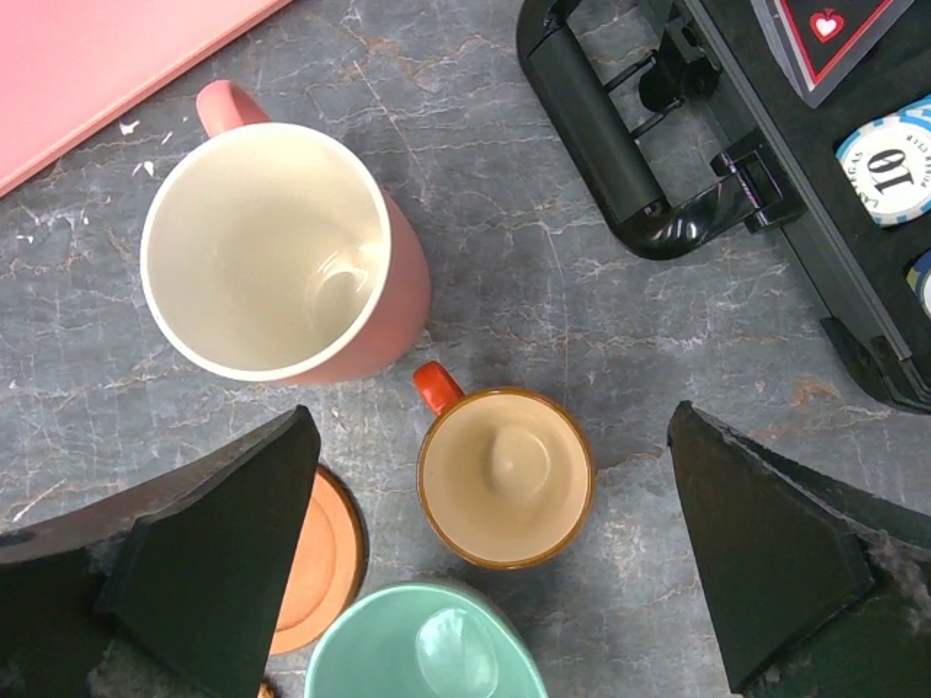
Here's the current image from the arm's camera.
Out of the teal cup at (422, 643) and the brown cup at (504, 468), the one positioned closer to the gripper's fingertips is the brown cup.
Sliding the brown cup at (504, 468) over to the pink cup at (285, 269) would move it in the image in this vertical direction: up.
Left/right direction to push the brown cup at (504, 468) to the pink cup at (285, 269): left.
